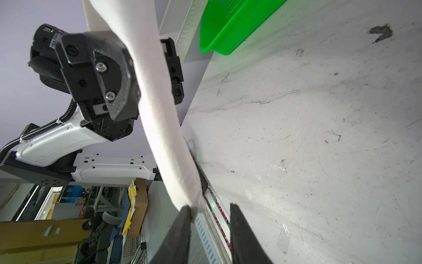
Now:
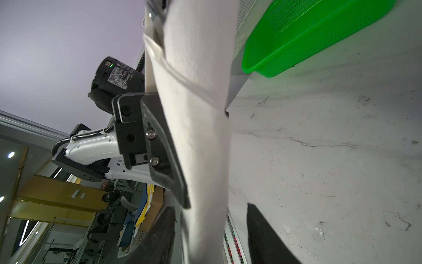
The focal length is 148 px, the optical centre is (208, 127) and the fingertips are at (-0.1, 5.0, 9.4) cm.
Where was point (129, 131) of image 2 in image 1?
[79, 76]
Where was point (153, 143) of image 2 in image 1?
[104, 78]
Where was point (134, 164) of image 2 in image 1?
[93, 115]
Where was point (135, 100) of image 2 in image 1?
[79, 38]
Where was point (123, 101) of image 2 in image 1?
[66, 40]
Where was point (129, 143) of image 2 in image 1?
[83, 90]
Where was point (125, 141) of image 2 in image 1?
[78, 88]
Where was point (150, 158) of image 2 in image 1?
[106, 94]
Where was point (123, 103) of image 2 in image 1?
[66, 41]
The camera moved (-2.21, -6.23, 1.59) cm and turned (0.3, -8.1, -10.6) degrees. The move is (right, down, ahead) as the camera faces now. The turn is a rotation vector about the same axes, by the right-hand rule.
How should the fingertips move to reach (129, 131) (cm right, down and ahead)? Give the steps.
Same point in image 1: (79, 76)
Lens distortion: small
Corrected for the turn = (79, 76) rotated by (-0.3, 8.1, 10.6) degrees = (122, 63)
Shift in y = 63 - 131 = -68 px
Pixels from centre = 63 - 127 = -64 px
Depth = (focal length * move down - pixels from centre * move ahead) / shift = (148 * (-6.23) - (-64) * 1.59) / (-68) = (-922.04 - (-101.76)) / (-68) = -820.28 / (-68) = 12.1 cm
Right of the camera = (x - centre x) * depth / focal length = (129 - 208) * 12.1 / 148 = -6.5 cm
Down from the camera = (y - centre y) * depth / focal length = (131 - 127) * 12.1 / 148 = 0.3 cm
Offset = (right, down, depth) - fingertips = (-6.5, 0.3, 12.1) - (-0.1, 5.0, 9.4) = (-6.4, -4.7, 2.7) cm
Is that point where the fingertips would close? no
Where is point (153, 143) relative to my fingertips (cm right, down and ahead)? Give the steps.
Same point in image 1: (104, 78)
Lens distortion: small
Corrected for the turn = (104, 78) rotated by (-0.3, 8.1, 10.6) degrees = (142, 68)
Shift in y = 68 - 143 = -75 px
Pixels from centre = 68 - 127 = -59 px
Depth = (focal length * move down - pixels from centre * move ahead) / shift = (148 * (-6.23) - (-59) * 1.59) / (-75) = (-922.04 - (-93.81)) / (-75) = -828.23 / (-75) = 11.0 cm
Right of the camera = (x - centre x) * depth / focal length = (153 - 208) * 11.0 / 148 = -4.1 cm
Down from the camera = (y - centre y) * depth / focal length = (143 - 127) * 11.0 / 148 = 1.2 cm
Offset = (right, down, depth) - fingertips = (-4.1, 1.2, 11.0) - (-0.1, 5.0, 9.4) = (-4.0, -3.8, 1.6) cm
Is that point where the fingertips would close? no
